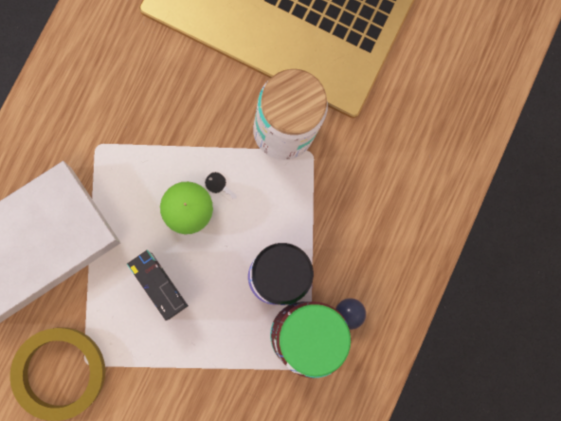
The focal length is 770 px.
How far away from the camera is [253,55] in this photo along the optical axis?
0.949 meters

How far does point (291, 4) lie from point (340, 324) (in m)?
0.411

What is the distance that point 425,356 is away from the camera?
5.822 ft

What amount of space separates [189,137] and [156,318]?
0.223 meters

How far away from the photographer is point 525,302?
5.929 feet

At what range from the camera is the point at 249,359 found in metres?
0.916

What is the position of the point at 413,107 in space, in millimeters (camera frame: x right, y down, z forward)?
(168, -130, 969)

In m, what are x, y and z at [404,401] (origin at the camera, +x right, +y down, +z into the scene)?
(0.282, 0.435, 1.759)

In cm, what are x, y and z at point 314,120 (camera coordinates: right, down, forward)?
(3.5, -9.4, 80.5)

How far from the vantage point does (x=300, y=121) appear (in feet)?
2.637

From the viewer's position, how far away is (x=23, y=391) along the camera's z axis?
2.852 feet

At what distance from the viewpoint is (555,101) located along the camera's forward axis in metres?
1.871

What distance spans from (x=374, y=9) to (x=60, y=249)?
484 millimetres

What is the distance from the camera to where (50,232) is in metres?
0.867

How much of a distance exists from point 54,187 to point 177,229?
148mm

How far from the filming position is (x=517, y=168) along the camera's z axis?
184.4 centimetres

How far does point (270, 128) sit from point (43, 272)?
0.998ft
